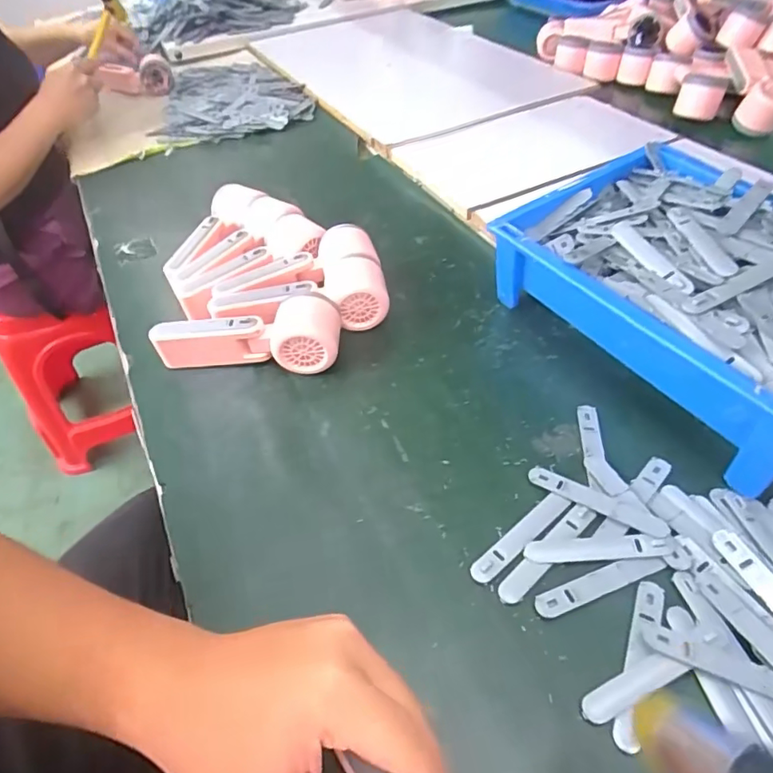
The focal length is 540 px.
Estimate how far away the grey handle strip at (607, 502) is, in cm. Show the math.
Edges: (530, 470), (670, 532)
Real span ≈ 10.7 cm
Apparent span = √((670 - 530)² + (532 - 470)²) = 153 px
Distance = focal length × real span / apparent span = 540 × 10.7 / 153 = 37.8 cm
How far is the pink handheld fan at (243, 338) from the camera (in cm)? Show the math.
Edges: (161, 360), (341, 324)
Real span ≈ 16.8 cm
Apparent span = √((341 - 161)² + (360 - 324)²) = 184 px
Distance = focal length × real span / apparent span = 540 × 16.8 / 184 = 49.3 cm
